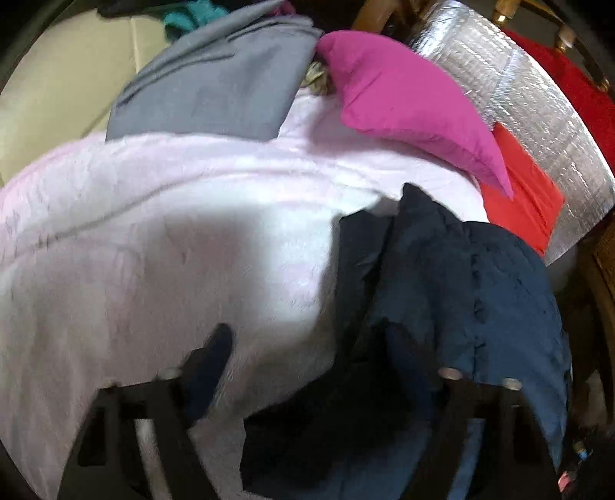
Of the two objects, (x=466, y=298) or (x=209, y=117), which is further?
(x=209, y=117)

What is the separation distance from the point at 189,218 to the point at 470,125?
15.52 inches

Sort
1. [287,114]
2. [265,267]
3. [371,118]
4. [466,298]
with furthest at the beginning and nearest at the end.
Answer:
1. [287,114]
2. [371,118]
3. [265,267]
4. [466,298]

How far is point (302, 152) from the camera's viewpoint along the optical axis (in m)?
0.31

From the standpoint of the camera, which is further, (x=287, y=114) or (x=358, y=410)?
(x=287, y=114)

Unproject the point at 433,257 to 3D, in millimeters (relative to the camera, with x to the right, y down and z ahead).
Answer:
(89, -4, 150)

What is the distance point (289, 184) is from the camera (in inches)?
8.96

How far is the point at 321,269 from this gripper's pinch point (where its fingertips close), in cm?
6.8

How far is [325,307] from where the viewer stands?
0.560ft

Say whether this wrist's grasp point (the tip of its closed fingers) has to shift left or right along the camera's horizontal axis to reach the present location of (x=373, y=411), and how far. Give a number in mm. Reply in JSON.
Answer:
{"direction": "right", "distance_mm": 33}

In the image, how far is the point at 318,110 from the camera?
343 mm

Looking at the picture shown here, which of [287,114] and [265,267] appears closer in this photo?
[265,267]

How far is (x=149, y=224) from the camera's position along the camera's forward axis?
16.0 cm

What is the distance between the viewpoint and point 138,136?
206mm

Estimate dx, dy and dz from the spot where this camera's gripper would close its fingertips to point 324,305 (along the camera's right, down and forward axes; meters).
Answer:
(0.012, -0.004, 0.041)

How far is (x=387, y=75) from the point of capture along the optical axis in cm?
21.3

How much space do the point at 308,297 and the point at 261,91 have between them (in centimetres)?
29.8

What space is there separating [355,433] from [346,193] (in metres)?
0.23

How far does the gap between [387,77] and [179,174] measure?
0.873 feet

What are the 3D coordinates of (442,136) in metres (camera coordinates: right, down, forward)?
(0.181, -0.171, 0.247)

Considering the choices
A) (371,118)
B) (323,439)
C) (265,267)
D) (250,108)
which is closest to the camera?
(323,439)

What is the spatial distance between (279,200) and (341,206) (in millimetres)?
69

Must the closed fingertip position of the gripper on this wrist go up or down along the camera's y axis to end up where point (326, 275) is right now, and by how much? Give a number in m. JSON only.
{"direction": "up", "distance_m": 0.025}

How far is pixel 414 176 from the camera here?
0.35 meters

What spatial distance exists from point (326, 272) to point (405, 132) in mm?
205

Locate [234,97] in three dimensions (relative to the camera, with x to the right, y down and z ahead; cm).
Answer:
(-10.1, -22.9, 25.4)

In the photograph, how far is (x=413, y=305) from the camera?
0.440 feet
